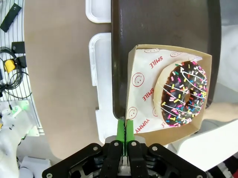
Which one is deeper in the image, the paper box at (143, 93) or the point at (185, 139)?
The point at (185, 139)
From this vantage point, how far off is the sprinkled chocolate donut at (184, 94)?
148mm
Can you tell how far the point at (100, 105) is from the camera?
518mm
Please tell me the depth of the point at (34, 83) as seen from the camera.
451mm
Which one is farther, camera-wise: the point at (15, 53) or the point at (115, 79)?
The point at (15, 53)
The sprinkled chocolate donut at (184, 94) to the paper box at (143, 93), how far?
50mm
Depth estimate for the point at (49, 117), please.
510mm
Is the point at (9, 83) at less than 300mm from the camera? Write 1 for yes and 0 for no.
0
